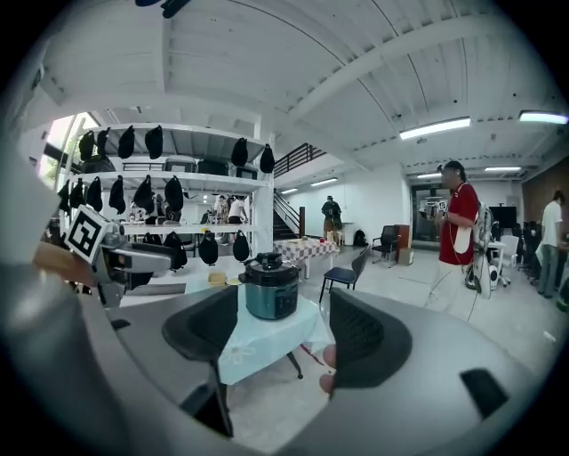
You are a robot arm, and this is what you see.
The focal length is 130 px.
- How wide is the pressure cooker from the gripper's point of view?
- 22.8 centimetres
